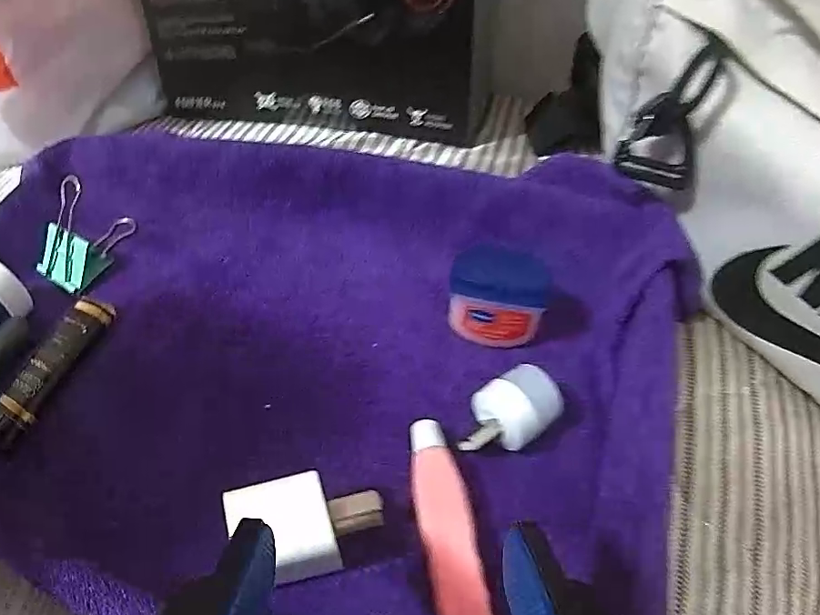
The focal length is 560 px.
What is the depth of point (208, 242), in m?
0.256
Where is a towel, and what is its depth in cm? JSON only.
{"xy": [278, 336], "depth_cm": 22.1}
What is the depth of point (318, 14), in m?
0.255
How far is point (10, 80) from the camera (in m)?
0.248
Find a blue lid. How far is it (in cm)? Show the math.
Position in the image: (486, 274)
Edge pixels: (453, 266), (550, 285)
Span in pixels = √((550 − 453)² + (285 − 266)²) = 99 px
True span ≈ 3.5 cm
Distance = focal length × true span / span in pixels = 560 × 3.5 / 99 = 19.8 cm
